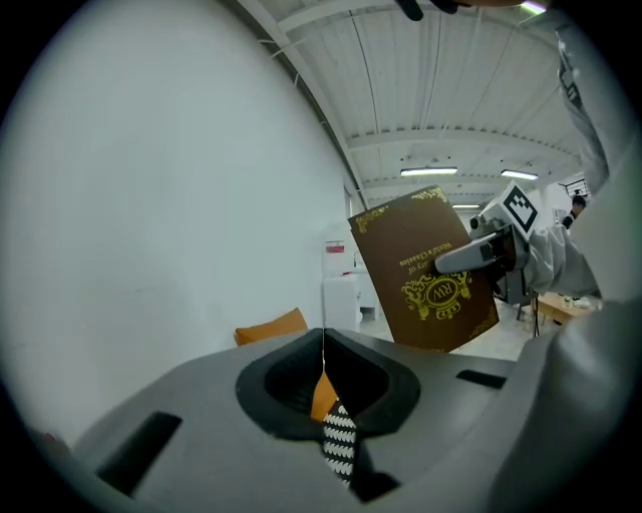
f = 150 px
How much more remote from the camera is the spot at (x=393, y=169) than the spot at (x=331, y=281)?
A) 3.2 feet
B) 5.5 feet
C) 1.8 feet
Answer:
B
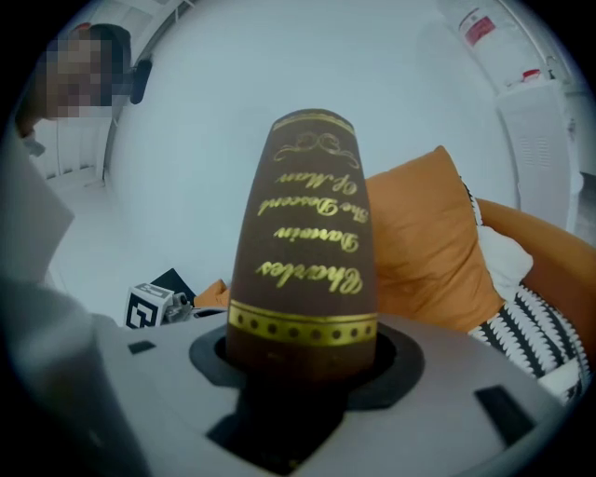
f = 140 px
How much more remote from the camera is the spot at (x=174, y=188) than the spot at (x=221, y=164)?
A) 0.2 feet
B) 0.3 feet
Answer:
B
